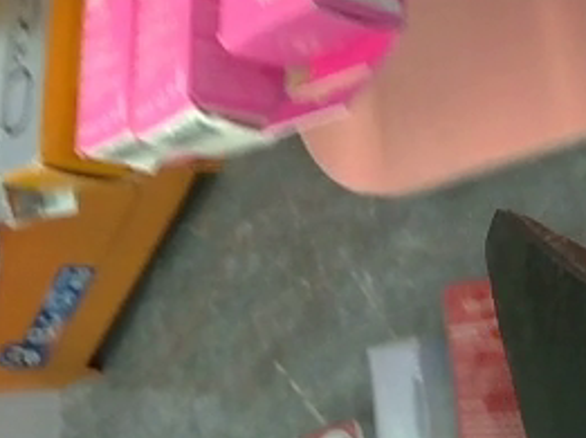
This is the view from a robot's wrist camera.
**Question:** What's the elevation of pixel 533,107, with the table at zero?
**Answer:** 0.029 m

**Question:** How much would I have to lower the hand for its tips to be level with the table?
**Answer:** 0.255 m

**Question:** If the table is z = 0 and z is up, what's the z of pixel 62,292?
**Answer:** 0.080 m

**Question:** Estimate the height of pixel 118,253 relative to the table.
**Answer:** 0.051 m

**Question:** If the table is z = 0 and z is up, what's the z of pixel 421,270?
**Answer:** 0.000 m

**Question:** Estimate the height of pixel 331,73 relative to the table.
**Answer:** 0.203 m

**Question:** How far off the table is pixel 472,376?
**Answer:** 0.040 m

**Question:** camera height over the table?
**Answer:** 0.337 m

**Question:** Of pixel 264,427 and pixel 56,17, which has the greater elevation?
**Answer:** pixel 56,17

